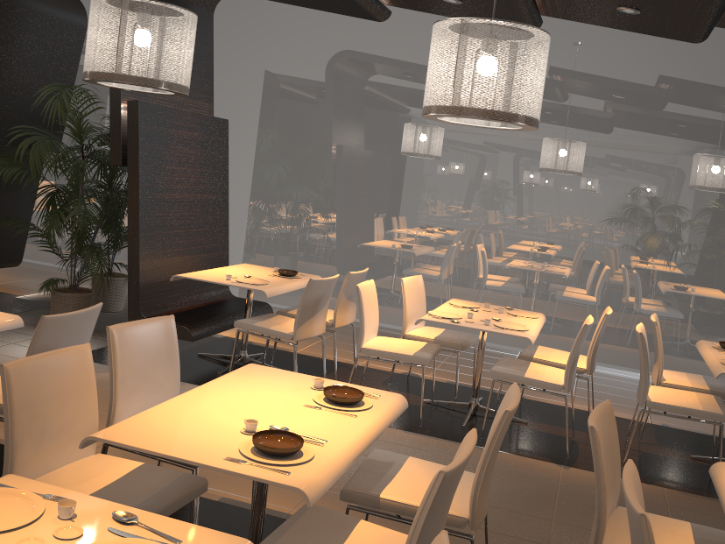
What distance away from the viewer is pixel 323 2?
6119mm

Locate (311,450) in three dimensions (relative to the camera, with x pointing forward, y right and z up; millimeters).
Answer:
(2585, -166, -579)

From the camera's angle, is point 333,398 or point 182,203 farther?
point 182,203

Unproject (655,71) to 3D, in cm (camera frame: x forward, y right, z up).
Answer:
(727, 282, 193)

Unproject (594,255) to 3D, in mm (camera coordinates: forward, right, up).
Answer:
(7594, 2292, 165)

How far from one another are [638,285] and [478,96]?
439 centimetres

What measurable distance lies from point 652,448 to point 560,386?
3.20 feet

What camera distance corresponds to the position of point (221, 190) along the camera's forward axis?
22.5 feet

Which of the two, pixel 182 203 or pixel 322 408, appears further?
pixel 182 203

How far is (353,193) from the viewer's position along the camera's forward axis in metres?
8.29

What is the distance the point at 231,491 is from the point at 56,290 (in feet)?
11.4

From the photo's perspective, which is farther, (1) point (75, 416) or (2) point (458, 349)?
(2) point (458, 349)

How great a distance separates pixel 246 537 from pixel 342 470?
117 centimetres

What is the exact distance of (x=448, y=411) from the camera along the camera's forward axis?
18.8ft

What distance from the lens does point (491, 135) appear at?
779 centimetres

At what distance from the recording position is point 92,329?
3805mm

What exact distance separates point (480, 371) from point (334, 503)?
2.05 metres

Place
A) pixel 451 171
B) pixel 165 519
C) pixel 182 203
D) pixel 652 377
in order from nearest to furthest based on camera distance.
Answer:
pixel 165 519 → pixel 652 377 → pixel 182 203 → pixel 451 171

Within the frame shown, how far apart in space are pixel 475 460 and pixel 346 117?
4.51 metres

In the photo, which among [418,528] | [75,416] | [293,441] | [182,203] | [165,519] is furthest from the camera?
[182,203]

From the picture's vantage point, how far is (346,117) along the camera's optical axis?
27.1ft

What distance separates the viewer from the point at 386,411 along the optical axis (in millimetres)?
3143

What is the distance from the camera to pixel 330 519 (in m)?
2.71
